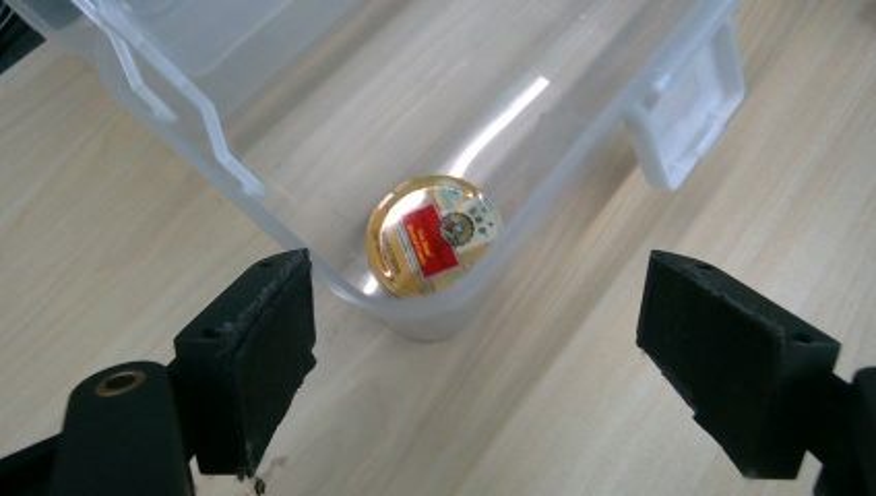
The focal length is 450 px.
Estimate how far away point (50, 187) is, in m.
0.277
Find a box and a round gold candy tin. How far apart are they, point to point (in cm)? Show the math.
Box: at (327, 100), depth ≈ 28.7 cm
Round gold candy tin: at (436, 222), depth ≈ 22.6 cm
Difference in the image plane ≈ 10.8 cm
Depth difference = 28.7 − 22.6 = 6.1 cm
Straight-line distance = √(difference in the image plane² + depth difference²) = √(10.8² + 6.1²) = 12.4 cm
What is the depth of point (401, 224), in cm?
22.7
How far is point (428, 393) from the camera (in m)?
0.224
